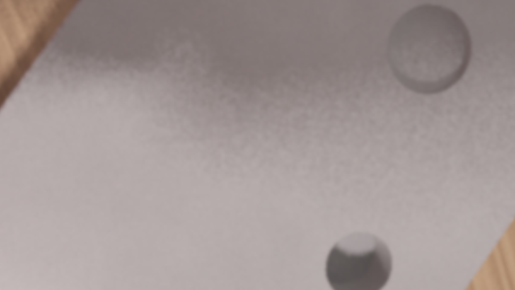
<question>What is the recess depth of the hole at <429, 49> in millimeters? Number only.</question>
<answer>4</answer>
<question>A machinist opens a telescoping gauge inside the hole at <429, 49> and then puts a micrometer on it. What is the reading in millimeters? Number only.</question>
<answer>18</answer>
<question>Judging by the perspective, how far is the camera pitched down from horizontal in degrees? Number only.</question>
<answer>76</answer>
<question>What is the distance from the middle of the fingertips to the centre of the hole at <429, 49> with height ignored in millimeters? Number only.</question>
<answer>47</answer>
